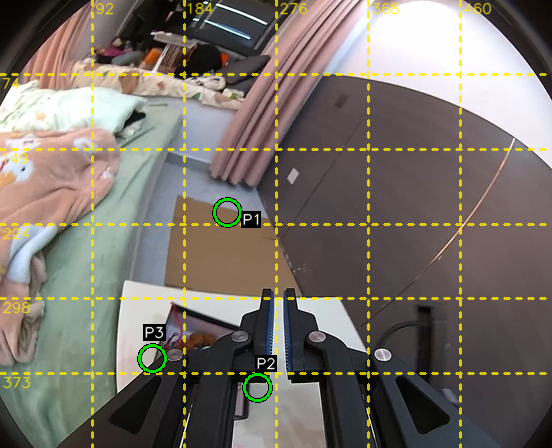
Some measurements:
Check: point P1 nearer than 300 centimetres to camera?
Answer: yes
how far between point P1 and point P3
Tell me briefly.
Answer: Estimated: 119.9 centimetres.
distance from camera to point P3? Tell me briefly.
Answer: Close to 19.6 centimetres.
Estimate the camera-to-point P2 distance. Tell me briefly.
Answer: About 23.8 centimetres.
